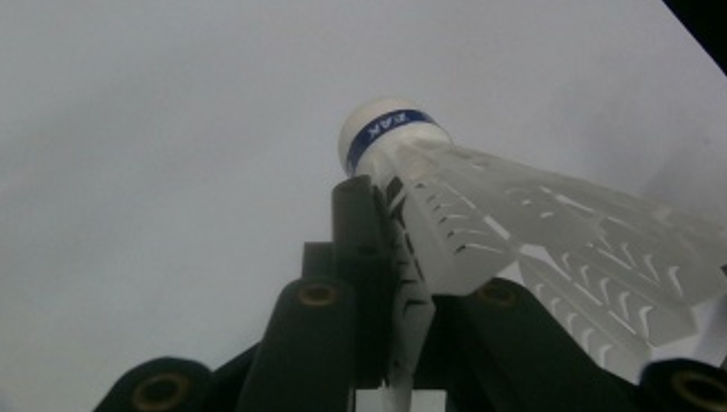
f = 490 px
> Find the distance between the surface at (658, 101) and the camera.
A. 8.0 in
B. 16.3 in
B
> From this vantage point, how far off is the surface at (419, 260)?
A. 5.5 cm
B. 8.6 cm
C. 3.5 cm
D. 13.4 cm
B
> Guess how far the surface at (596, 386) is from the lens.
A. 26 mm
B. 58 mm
B
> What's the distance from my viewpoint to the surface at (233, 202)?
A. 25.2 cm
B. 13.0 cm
A
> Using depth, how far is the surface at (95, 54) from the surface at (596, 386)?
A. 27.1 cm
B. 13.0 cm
A
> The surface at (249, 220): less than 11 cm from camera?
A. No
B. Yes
A
